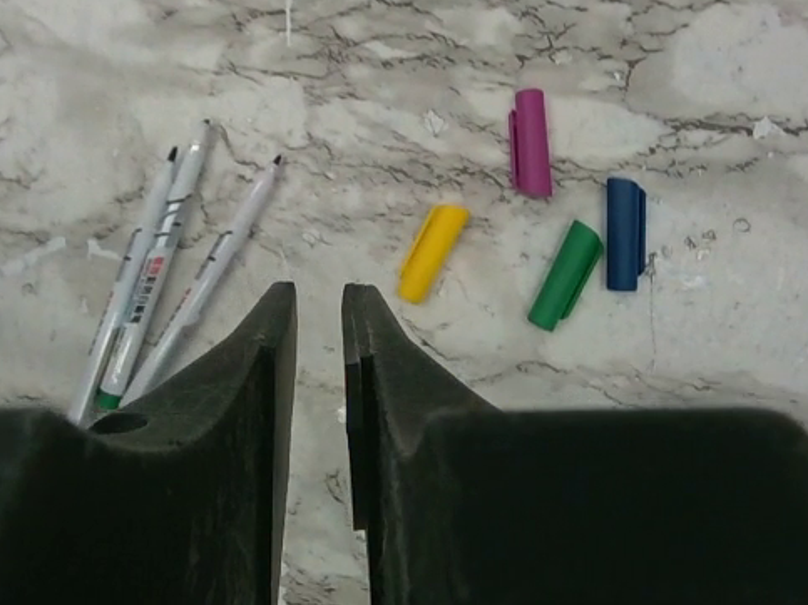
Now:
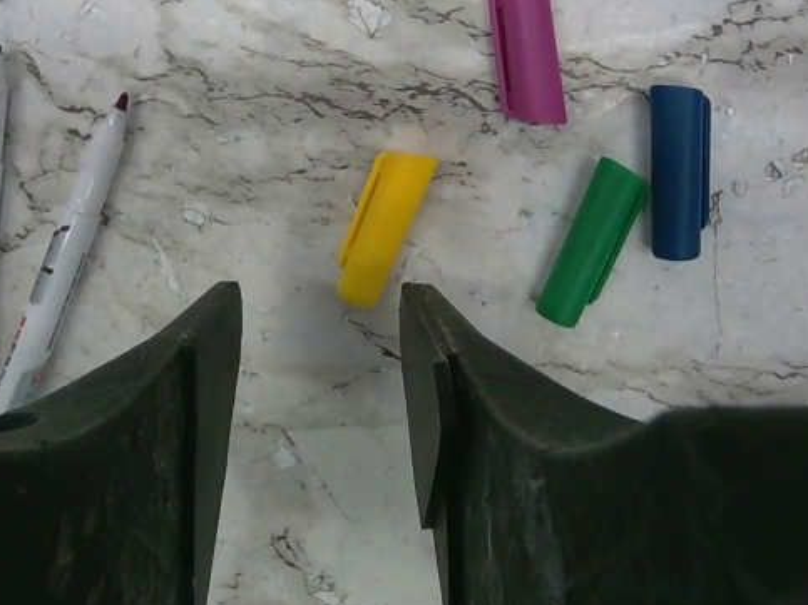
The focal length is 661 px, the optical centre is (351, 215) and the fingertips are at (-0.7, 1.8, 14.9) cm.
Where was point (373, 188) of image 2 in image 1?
[425, 230]
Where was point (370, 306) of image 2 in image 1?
[416, 308]
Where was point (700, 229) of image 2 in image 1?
[637, 275]
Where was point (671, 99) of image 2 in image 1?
[618, 187]
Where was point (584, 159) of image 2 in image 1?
[564, 223]
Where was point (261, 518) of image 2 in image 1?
[320, 459]
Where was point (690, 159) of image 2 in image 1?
[630, 227]
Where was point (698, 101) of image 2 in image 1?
[635, 190]
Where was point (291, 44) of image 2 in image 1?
[386, 136]
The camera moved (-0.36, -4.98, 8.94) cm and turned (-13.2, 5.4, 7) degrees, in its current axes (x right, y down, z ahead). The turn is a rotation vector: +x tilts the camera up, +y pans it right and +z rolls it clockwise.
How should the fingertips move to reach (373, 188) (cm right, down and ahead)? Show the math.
In image 1: (425, 230)
Lens distortion: small
With the camera's turn undone = (425, 230) rotated by (13.2, -5.4, -7) degrees = (355, 71)
Disparity in y = 71 - 188 = -117 px
Pixels from centre = 71 - 215 = -144 px
Depth = (focal length · move down - pixels from centre · move ahead) / disparity = (661 · (-4.98) - (-144) · 8.94) / (-117) = (-3291.78 - (-1287.36)) / (-117) = -2004.42 / (-117) = 17.1 cm
Right of the camera = (x - centre x) · depth / focal length = (373 - 351) · 17.1 / 661 = 0.6 cm
Down from the camera = (y - centre y) · depth / focal length = (188 - 215) · 17.1 / 661 = -0.7 cm
From the fingertips = (right, down, depth) - fingertips = (0.6, -0.7, 17.1) - (-0.7, 1.8, 14.9) = (1.3, -2.5, 2.2) cm
Would closing now pinch that exact spot? no
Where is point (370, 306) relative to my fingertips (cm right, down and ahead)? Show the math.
In image 1: (416, 308)
Lens distortion: small
With the camera's turn undone = (416, 308) rotated by (13.2, -5.4, -7) degrees = (355, 150)
Disparity in y = 150 - 306 = -156 px
Pixels from centre = 150 - 215 = -65 px
Depth = (focal length · move down - pixels from centre · move ahead) / disparity = (661 · (-4.98) - (-65) · 8.94) / (-156) = (-3291.78 - (-581.1)) / (-156) = -2710.68 / (-156) = 17.4 cm
Right of the camera = (x - centre x) · depth / focal length = (370 - 351) · 17.4 / 661 = 0.5 cm
Down from the camera = (y - centre y) · depth / focal length = (306 - 215) · 17.4 / 661 = 2.4 cm
From the fingertips = (right, down, depth) - fingertips = (0.5, 2.4, 17.4) - (-0.7, 1.8, 14.9) = (1.2, 0.6, 2.5) cm
Would closing now pinch that exact spot? no
